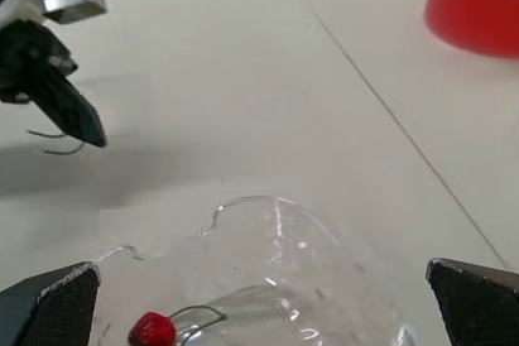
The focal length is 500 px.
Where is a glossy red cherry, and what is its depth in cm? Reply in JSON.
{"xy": [152, 336], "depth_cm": 30.4}
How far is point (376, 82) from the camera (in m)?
0.512
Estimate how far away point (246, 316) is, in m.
0.335
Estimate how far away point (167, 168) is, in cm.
43.6
